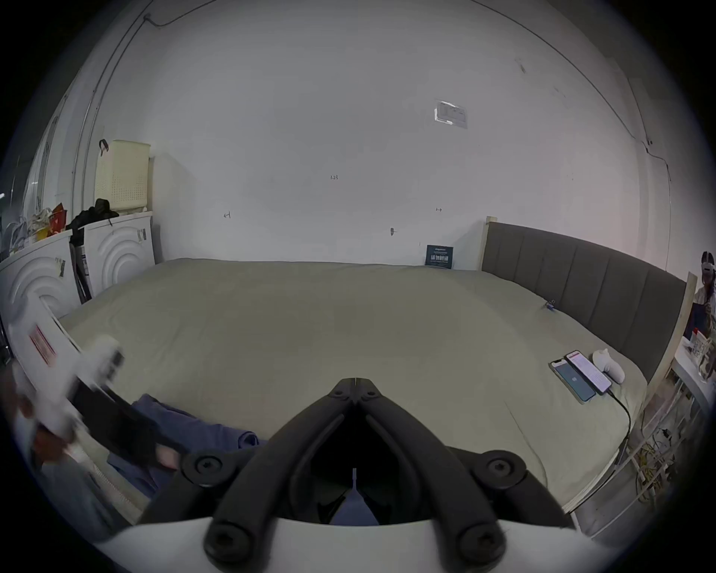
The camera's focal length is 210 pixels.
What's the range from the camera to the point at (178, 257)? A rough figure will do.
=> 112 centimeters
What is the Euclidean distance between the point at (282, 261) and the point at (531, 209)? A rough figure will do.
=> 175 centimeters
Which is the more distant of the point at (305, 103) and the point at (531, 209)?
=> the point at (531, 209)
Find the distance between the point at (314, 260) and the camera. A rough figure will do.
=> 120 centimeters
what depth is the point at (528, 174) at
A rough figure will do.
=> 106 centimeters
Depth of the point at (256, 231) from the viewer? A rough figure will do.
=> 112 centimeters
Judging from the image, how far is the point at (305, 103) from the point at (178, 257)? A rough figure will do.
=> 130 centimeters
